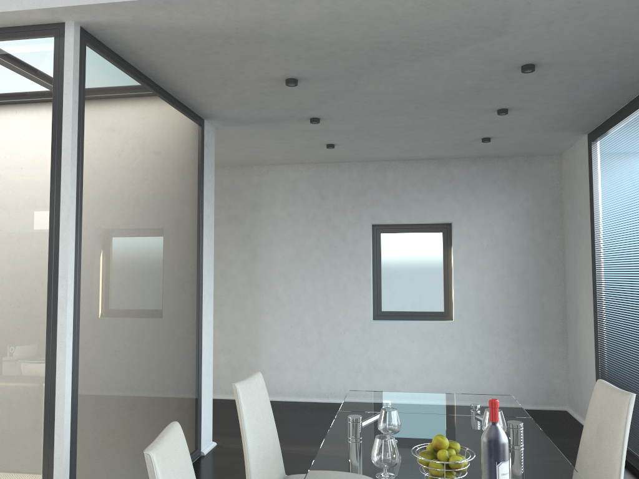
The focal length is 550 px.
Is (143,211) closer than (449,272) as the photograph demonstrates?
Yes

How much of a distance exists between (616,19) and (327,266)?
13.2 ft

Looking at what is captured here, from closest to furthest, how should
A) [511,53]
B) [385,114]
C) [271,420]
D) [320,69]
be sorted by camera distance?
[271,420], [511,53], [320,69], [385,114]

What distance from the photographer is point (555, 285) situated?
5882mm

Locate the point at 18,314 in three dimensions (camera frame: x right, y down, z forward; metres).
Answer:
(-1.48, 0.37, 2.73)

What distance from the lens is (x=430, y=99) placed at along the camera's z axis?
4037 millimetres

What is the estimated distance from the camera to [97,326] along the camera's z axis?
9.69ft

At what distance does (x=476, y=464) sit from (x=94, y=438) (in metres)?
1.98

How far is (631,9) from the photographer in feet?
8.76

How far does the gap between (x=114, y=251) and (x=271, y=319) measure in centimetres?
338

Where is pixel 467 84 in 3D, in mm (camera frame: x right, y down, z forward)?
(996, -1042, 3720)

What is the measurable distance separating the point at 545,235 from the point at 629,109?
205 cm

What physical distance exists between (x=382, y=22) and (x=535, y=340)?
14.0 ft

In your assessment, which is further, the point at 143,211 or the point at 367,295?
the point at 367,295

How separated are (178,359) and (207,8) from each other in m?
2.43

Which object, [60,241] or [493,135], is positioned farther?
[493,135]

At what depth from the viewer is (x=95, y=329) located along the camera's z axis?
2.94 m

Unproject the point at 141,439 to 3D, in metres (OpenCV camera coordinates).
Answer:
(-1.10, 1.24, 3.42)

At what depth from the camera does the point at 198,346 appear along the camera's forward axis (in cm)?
437

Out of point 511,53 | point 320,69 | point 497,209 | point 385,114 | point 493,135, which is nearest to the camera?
point 511,53

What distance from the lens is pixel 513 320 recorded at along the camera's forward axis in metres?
5.93

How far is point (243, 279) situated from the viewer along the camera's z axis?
21.1 feet

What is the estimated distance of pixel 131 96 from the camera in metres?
3.36
